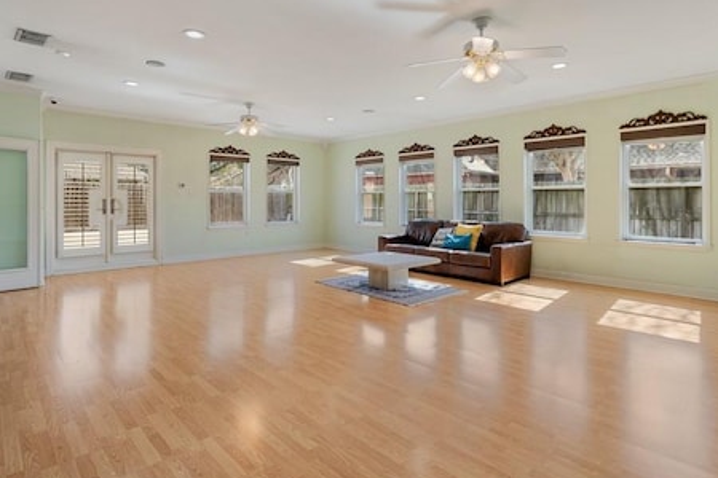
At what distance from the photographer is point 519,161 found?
6.87m

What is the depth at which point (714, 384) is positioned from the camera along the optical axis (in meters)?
2.94

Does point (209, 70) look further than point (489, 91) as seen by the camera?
No

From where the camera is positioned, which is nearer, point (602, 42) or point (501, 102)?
point (602, 42)

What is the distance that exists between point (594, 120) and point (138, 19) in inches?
228

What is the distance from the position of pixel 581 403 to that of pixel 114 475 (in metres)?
2.52

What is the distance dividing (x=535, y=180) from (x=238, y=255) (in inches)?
232

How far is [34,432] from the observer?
2.36 m

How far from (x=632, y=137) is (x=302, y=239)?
271 inches

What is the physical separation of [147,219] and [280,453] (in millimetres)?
6678

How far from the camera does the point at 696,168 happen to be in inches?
210

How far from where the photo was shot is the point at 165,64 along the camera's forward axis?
458 centimetres

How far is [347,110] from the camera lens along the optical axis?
6.95 meters

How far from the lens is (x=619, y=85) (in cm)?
548

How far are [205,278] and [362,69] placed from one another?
398 centimetres

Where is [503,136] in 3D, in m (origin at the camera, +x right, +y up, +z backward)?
(2.40, 1.73, -7.05)

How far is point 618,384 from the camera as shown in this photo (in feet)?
9.67

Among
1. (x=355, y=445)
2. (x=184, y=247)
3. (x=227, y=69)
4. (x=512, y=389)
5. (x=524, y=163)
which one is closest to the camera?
(x=355, y=445)

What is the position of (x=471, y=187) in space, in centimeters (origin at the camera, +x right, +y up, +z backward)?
(203, 96, -774)

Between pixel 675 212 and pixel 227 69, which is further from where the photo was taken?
pixel 675 212

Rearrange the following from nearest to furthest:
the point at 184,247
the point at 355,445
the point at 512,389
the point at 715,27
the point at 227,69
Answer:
the point at 355,445 < the point at 512,389 < the point at 715,27 < the point at 227,69 < the point at 184,247

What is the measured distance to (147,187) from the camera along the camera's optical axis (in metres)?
7.71

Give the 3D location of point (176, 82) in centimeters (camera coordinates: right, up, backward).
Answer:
(-229, 198, -525)
